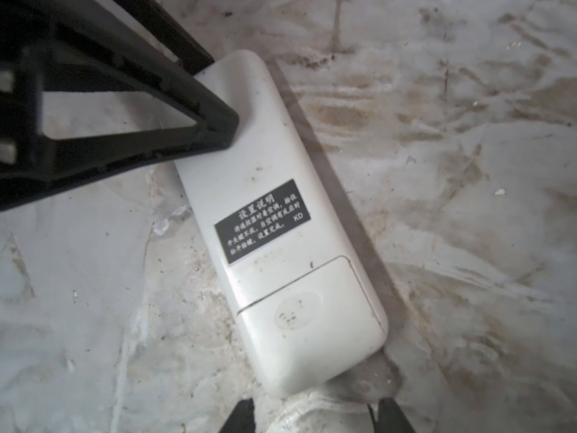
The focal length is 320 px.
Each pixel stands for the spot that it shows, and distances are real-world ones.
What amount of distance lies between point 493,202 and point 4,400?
0.811 feet

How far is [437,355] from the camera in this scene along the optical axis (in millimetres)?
118

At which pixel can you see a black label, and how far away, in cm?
[262, 221], 12.7 cm

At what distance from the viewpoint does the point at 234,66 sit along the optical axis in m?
0.143

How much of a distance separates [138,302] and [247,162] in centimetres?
8.4

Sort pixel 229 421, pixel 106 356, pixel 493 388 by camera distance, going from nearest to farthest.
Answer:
pixel 229 421, pixel 493 388, pixel 106 356

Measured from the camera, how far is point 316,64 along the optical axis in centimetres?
15.2

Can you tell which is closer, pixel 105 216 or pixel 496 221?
pixel 496 221

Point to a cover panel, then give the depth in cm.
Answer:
[305, 326], 11.4 cm

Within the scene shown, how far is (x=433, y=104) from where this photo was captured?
5.28 inches

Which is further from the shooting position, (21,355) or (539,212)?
(21,355)

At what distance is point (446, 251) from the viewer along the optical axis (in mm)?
123

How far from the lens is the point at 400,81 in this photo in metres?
0.139

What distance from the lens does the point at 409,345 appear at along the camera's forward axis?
121 millimetres

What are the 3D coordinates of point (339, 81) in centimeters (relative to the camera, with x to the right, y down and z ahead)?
(2.4, -5.7, 14.7)

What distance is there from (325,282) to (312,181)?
0.037 meters

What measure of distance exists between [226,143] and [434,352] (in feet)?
0.374

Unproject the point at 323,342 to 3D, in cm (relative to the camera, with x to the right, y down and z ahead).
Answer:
(1.3, 4.3, 11.3)

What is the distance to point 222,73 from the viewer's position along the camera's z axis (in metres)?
0.144
